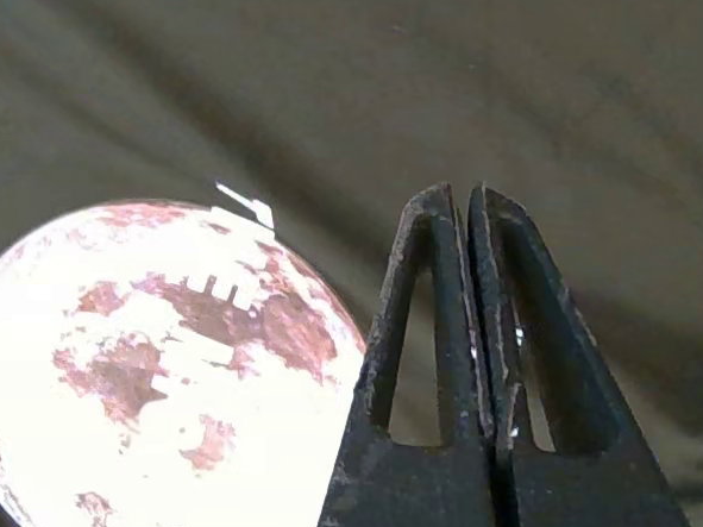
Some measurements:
Operator: Depth-wise, which is further back, point column 546, row 167 or point column 60, row 356?
Robot: Point column 60, row 356.
Operator: From this vantage point, how far off is point column 318, row 190 (cm)?
Robot: Roughly 23cm.
Operator: How far away from the viewer does point column 121, row 366 sit (cm)?
Robot: Roughly 25cm.
